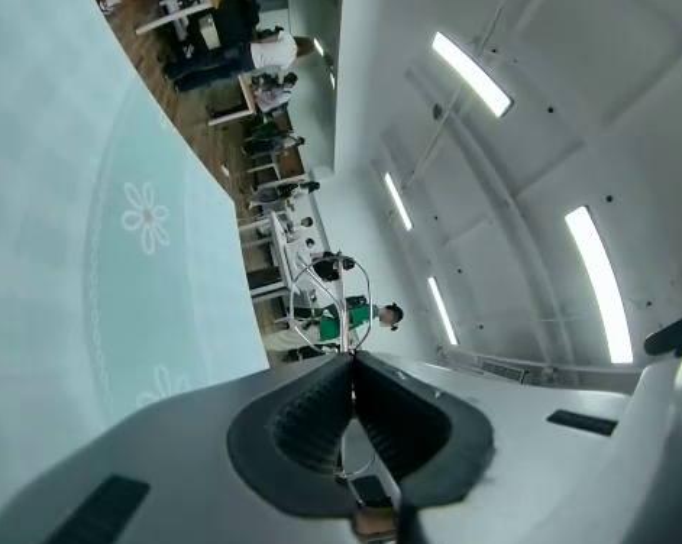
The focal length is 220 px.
camera-to-point at x=216, y=334 distance: 1.6 feet
closer one (the point at x=183, y=110, the point at x=322, y=110): the point at x=183, y=110
the point at x=514, y=362 vs the point at x=274, y=155 farther: the point at x=274, y=155
the point at x=433, y=60 depth (from camera): 7.3 feet
dist the point at x=514, y=362 to the point at x=274, y=155: 18.3 feet
lens-to-point at x=546, y=243 distance: 6.5 feet
